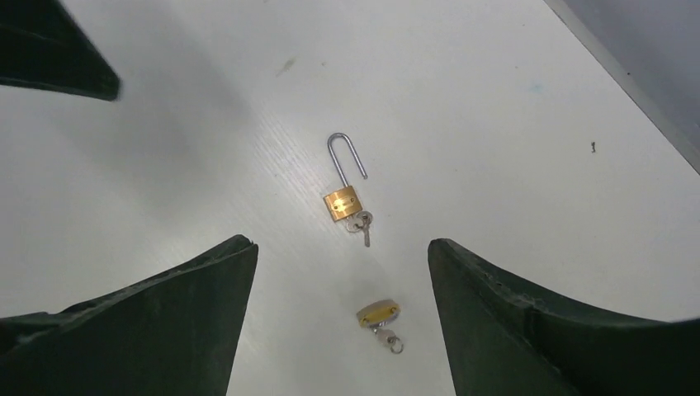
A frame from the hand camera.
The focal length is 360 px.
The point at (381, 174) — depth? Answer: 35 cm.
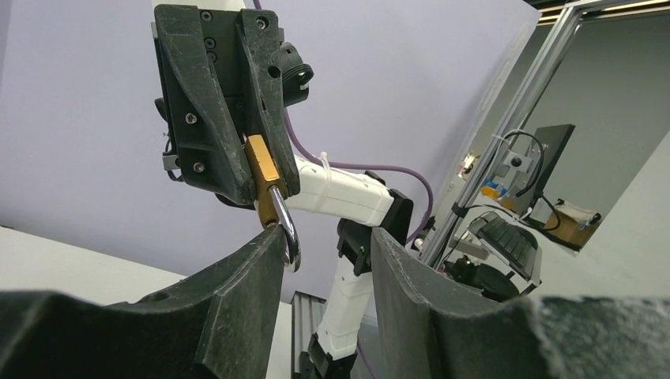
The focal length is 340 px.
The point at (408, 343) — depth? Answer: 6 cm.
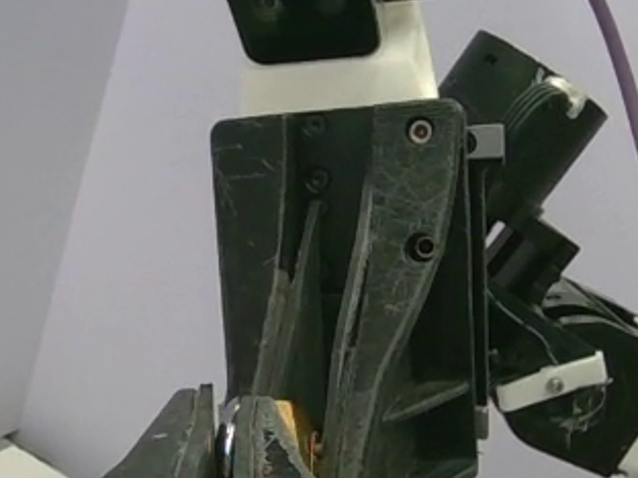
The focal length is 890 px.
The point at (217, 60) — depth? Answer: 91 cm.
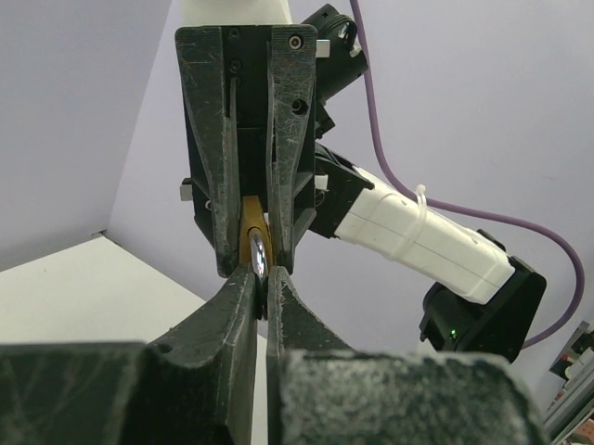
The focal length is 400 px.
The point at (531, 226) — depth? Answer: 72 cm.
